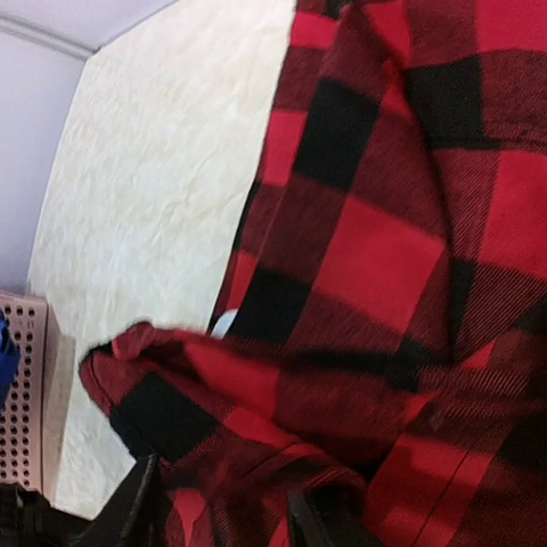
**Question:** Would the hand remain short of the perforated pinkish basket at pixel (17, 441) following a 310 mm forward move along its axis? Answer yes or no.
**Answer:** No

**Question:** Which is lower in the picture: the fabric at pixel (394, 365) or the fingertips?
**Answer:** The fingertips

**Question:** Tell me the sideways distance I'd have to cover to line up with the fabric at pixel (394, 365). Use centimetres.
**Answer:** 5.4 cm to the right

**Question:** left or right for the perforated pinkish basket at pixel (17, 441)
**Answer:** Left

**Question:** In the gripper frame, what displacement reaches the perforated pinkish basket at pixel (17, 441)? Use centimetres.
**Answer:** 24.9 cm to the left, 27.4 cm down, 22.1 cm forward

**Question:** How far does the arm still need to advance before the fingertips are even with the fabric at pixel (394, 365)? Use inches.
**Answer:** 1.0 in

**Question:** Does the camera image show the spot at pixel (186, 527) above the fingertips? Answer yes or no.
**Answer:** No

